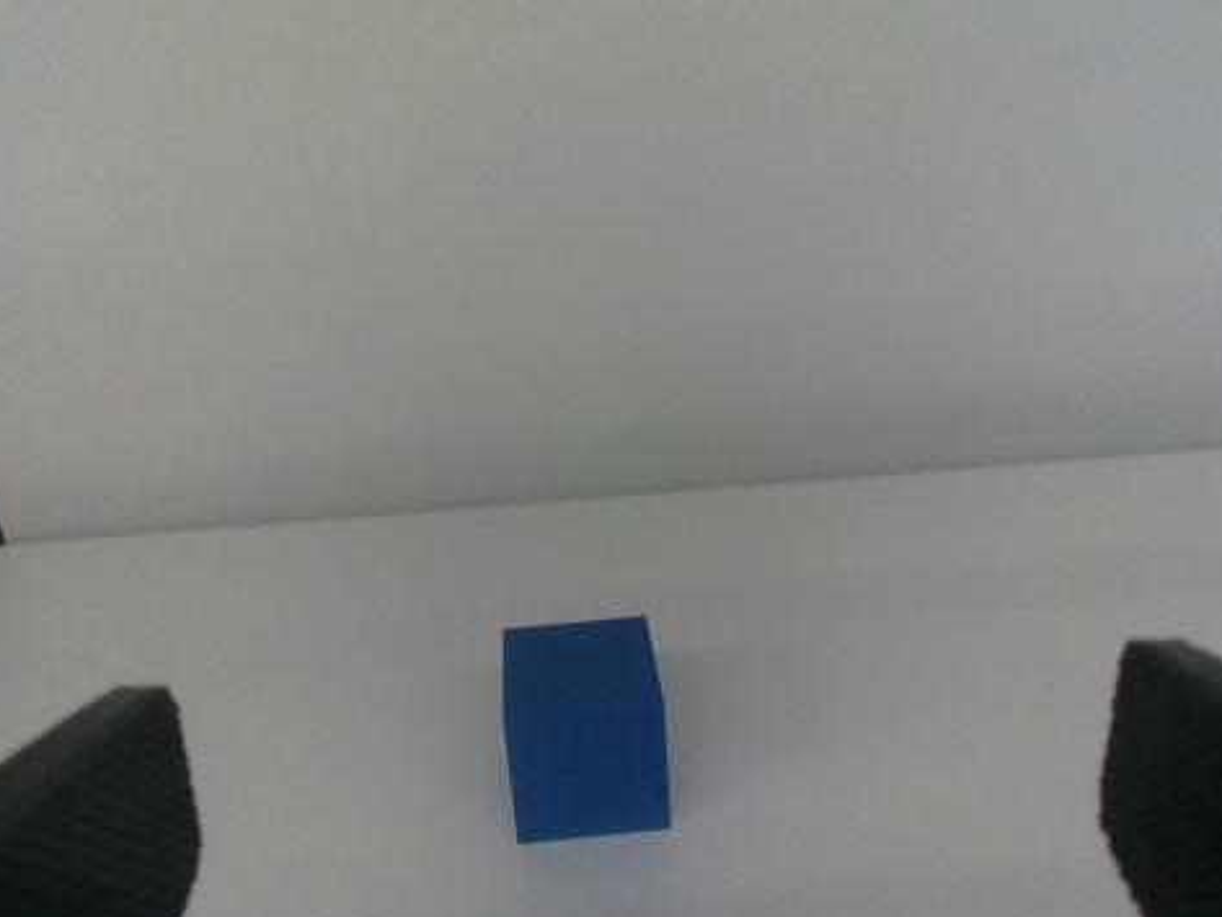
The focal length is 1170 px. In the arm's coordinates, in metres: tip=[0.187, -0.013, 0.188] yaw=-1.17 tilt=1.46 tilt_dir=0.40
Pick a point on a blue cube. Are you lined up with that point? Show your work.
Blue cube: at (585, 724)
Spot straight below the gripper: below the image
Error right in the image ~ -0.010 m
Error up in the image ~ 0.188 m
Image right, in the arm's axes = (cos(yaw), sin(yaw)) = (cos(-1.17), sin(-1.17)) = (0.390, -0.921)
Image up, in the arm's axes = (-sin(yaw), cos(yaw)) = (0.921, 0.390)
Move = error right * image right + error up * image up = -0.010 * (0.390, -0.921) + 0.188 * (0.921, 0.390) = (0.169, 0.083) m
Target = tip + move = (0.187, -0.013) + (0.169, 0.083) = (0.356, 0.070) m
Distance to move = sqrt(0.169**2 + 0.083**2) = 0.188 m
Lined up (within 0.02 m)? 0.188 >= 0.02, so no
